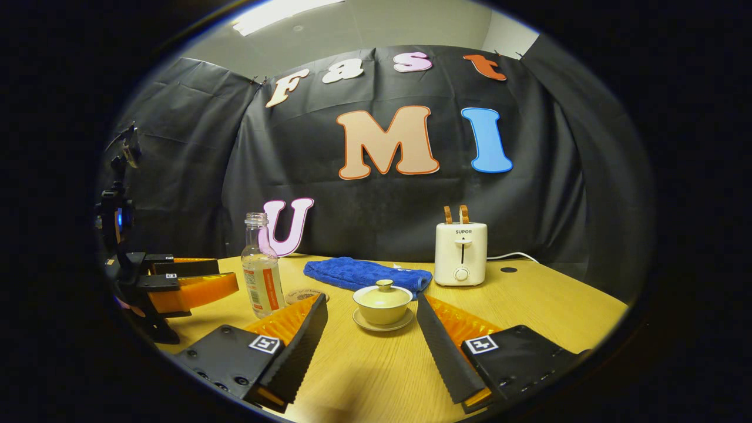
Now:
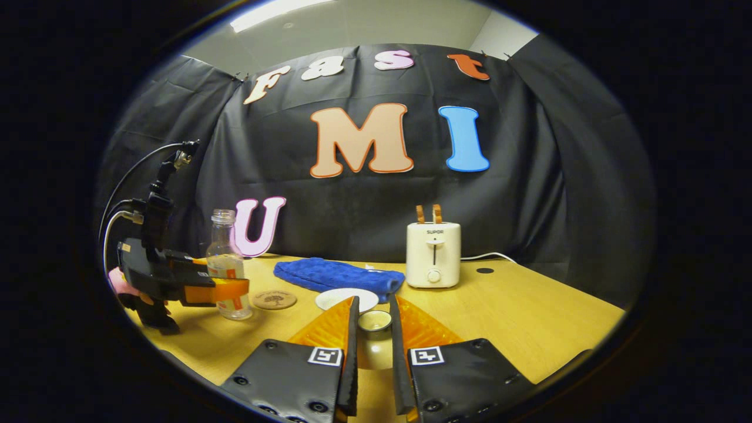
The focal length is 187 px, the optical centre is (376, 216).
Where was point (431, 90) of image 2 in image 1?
[452, 91]
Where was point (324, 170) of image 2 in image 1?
[352, 171]
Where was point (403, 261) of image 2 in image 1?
[431, 260]
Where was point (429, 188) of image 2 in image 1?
[454, 189]
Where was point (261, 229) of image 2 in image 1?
[289, 230]
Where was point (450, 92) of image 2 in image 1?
[470, 93]
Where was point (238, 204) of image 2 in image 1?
[266, 205]
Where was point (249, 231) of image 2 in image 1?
[277, 231]
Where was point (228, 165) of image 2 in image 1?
[253, 167]
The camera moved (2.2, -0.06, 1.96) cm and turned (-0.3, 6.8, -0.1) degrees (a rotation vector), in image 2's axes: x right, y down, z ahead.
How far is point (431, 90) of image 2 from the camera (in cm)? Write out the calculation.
In image 1: (452, 91)
Lens distortion: too large to triangulate
Depth ≈ 65.0 cm
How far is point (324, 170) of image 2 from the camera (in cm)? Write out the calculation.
In image 1: (352, 171)
Lens distortion: too large to triangulate
Depth ≈ 70.9 cm
